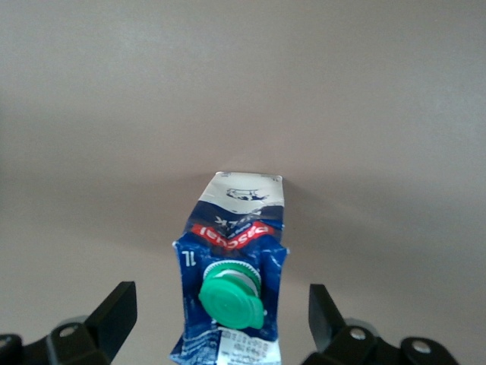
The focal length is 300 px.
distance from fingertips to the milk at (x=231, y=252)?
2.2 cm
